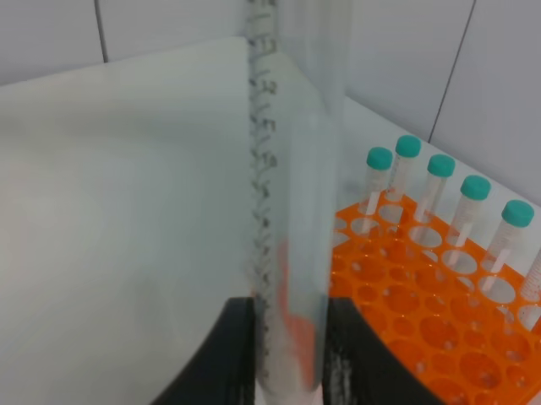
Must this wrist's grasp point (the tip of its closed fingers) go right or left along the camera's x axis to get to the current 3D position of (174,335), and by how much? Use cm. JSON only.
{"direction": "left", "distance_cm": 8.2}

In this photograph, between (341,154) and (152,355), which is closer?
(152,355)

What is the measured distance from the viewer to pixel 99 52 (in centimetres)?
76.9

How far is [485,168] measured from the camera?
653mm

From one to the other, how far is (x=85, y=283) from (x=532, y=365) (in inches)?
16.46

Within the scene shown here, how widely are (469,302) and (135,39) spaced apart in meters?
0.626

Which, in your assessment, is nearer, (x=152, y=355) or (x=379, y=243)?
(x=152, y=355)

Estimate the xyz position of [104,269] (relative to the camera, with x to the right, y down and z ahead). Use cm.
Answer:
(-14.9, 5.8, 46.5)

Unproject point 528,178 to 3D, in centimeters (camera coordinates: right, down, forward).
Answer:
(30.8, -3.2, 61.0)

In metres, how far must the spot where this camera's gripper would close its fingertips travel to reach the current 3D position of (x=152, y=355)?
0.311

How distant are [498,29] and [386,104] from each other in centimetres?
19.5

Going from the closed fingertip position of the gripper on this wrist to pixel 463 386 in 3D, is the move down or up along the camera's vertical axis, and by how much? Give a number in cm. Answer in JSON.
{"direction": "down", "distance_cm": 9.4}

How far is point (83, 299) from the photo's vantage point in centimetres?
43.7

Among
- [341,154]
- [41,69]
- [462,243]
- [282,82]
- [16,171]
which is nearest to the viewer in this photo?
[282,82]

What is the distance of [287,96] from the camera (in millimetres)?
89

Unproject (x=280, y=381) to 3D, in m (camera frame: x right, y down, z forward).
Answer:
(0.002, 0.038, 0.111)

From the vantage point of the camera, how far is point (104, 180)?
0.564 metres

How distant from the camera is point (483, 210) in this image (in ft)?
1.918

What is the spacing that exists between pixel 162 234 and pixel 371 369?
1.439ft

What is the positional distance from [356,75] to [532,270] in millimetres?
449

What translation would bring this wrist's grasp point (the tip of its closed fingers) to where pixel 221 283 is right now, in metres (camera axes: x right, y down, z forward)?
(-0.047, 0.041, 0.346)

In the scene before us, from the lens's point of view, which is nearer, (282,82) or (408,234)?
(282,82)

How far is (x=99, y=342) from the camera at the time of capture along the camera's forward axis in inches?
4.31

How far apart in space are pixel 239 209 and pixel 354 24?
1.163ft

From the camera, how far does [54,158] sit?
588 millimetres

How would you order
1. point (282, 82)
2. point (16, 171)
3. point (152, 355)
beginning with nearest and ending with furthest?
1. point (282, 82)
2. point (152, 355)
3. point (16, 171)

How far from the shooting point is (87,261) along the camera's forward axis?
1.547ft
